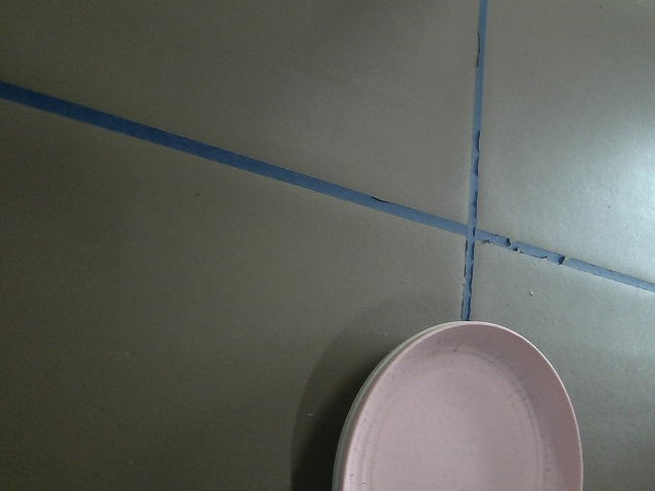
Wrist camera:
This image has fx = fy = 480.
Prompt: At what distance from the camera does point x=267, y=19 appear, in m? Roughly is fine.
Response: The depth is 0.35 metres.

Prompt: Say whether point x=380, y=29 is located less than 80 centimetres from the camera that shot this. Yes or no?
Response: yes

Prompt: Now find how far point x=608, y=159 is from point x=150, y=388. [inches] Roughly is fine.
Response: Close to 21 inches.

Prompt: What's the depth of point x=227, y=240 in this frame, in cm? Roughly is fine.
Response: It's 32 centimetres away.

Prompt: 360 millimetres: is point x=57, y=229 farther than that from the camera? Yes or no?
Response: no

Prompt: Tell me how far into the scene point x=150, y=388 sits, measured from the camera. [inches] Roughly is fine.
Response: Around 11 inches.

